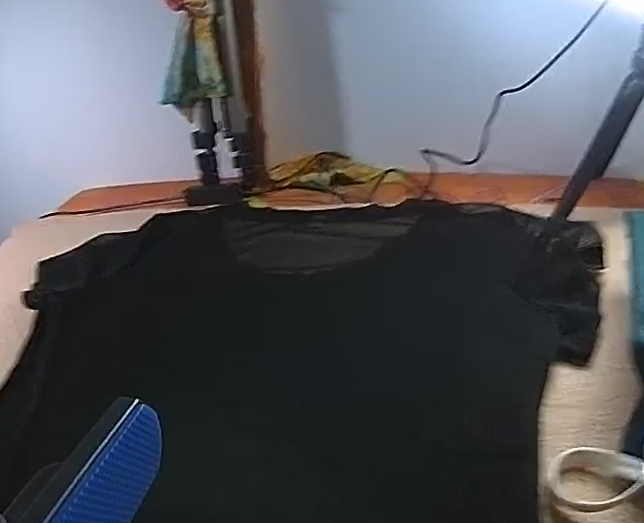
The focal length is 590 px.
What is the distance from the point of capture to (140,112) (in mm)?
694

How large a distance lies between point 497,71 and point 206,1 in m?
0.292

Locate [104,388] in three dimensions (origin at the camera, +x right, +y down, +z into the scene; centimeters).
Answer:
(-13.5, 7.9, 33.9)

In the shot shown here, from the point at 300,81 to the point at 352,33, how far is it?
0.078 metres

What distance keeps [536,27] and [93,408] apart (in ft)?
1.625

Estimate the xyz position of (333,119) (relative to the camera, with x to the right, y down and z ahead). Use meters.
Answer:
(0.011, -0.152, 0.617)

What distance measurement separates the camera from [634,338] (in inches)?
10.57

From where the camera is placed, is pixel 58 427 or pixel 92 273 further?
pixel 92 273

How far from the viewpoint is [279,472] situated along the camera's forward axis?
269mm

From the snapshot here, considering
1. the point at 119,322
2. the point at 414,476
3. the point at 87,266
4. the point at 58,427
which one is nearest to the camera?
the point at 414,476

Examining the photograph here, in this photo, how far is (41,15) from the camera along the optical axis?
656mm

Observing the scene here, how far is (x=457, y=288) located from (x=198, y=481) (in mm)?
214

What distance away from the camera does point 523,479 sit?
0.804 ft

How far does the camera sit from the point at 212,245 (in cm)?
49.7

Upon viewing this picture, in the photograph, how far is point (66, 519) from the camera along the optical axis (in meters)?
0.077

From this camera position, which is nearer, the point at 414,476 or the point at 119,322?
the point at 414,476

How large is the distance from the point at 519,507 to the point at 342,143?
466mm

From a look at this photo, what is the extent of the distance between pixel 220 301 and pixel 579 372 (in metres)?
0.241

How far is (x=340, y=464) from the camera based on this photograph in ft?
0.884

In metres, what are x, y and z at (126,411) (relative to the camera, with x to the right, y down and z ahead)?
(-0.037, 0.028, 0.104)

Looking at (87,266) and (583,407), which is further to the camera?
(87,266)

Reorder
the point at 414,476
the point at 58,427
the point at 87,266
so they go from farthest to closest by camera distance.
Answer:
the point at 87,266, the point at 58,427, the point at 414,476

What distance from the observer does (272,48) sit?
23.36 inches
